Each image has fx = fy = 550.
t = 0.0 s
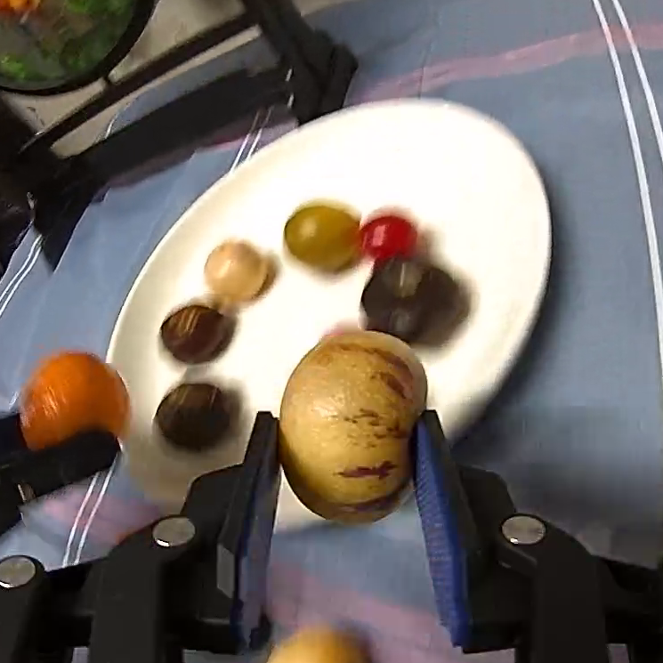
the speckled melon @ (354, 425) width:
2.9 centimetres
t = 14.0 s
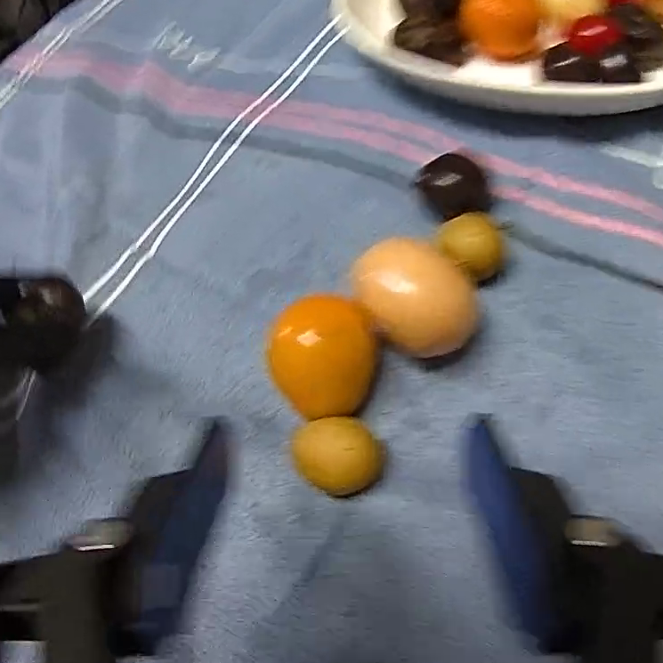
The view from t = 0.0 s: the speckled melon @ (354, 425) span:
4.4 centimetres
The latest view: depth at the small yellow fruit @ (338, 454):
16.1 centimetres
